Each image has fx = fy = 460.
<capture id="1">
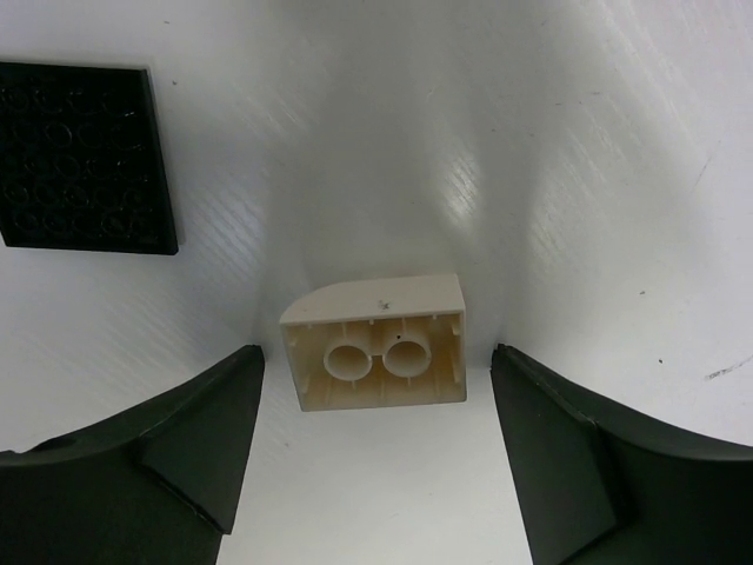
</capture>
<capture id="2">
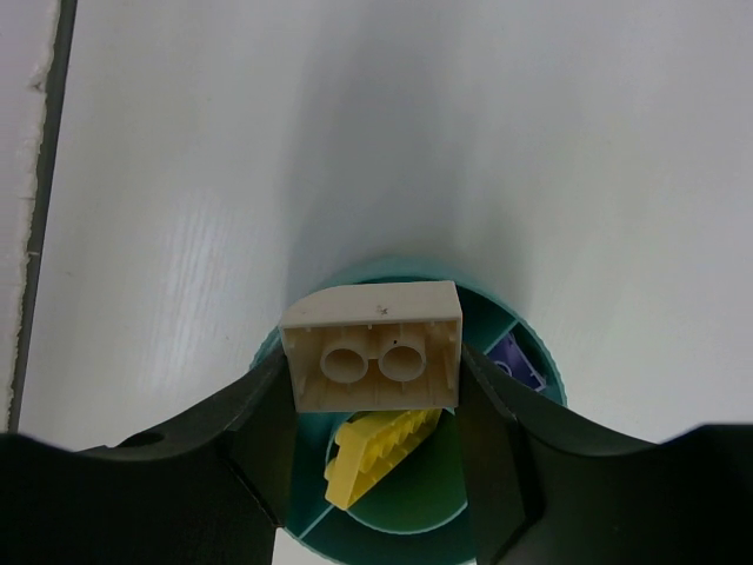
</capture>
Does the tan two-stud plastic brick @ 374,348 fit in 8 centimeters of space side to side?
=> yep
